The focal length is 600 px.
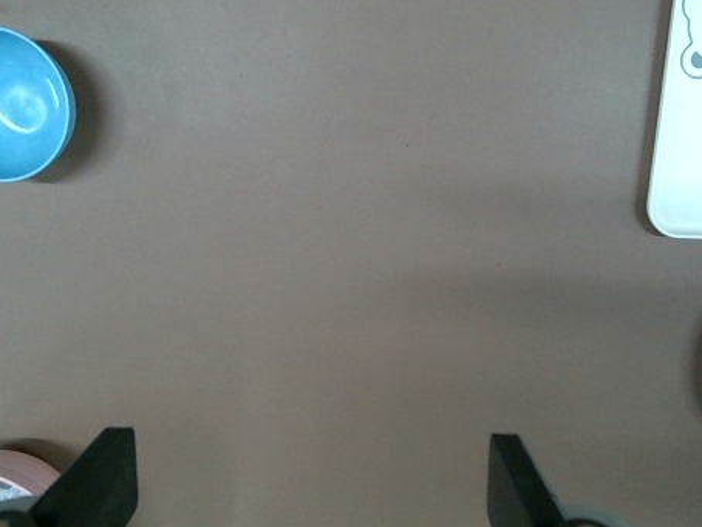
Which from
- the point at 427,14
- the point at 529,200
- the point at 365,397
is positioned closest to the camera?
the point at 427,14

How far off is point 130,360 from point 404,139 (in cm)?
36.2

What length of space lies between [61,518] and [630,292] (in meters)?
0.604

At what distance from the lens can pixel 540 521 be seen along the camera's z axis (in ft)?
0.379

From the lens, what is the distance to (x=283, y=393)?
63.8cm

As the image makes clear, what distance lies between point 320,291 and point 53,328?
281 mm

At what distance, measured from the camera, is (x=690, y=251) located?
60.4cm

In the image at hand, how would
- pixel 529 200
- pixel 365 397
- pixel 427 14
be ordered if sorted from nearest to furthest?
pixel 427 14 < pixel 529 200 < pixel 365 397

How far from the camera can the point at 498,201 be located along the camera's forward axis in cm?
59.2

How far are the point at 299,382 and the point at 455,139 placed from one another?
11.64 inches

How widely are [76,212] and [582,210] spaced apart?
503mm

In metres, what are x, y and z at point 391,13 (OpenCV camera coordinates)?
(0.038, -0.234, 0.550)

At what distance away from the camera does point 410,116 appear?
0.572 m

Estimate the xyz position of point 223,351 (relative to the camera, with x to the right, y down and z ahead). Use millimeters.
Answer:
(-133, 91, 627)

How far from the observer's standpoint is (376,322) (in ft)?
2.034

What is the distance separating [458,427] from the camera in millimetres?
647

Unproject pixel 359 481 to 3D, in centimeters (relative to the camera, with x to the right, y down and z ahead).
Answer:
(0.9, 23.7, 66.1)

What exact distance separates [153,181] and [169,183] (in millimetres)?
15

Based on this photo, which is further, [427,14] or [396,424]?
[396,424]

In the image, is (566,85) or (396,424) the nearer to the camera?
(566,85)

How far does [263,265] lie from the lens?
606 millimetres

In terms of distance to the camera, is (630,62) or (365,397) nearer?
(630,62)

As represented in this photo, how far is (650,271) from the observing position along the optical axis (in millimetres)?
609
